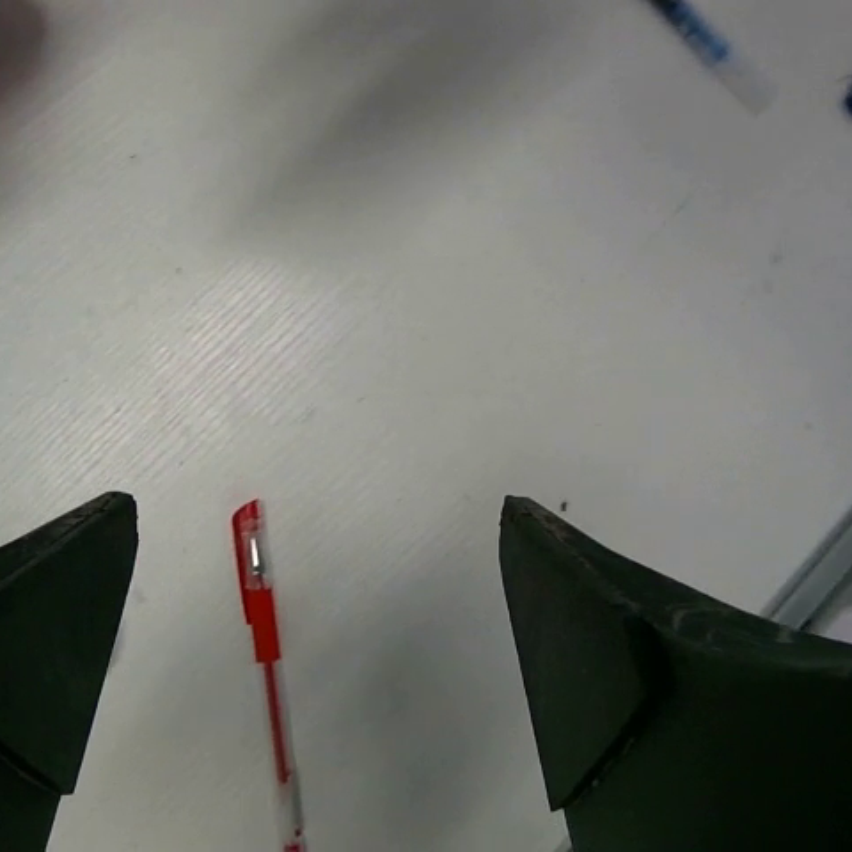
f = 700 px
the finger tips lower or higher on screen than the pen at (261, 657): higher
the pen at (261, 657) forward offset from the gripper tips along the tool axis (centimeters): 2.9
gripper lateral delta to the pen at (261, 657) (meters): 0.027 to the left
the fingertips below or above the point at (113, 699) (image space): above
